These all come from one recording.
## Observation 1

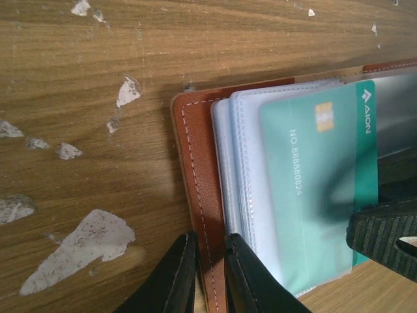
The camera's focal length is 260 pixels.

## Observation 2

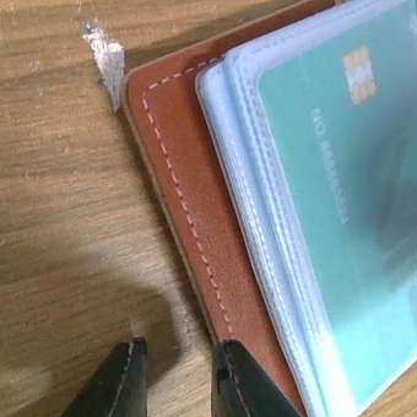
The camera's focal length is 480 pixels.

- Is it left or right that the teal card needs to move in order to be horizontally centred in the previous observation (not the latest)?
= left
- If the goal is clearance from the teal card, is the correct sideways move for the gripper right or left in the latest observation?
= left
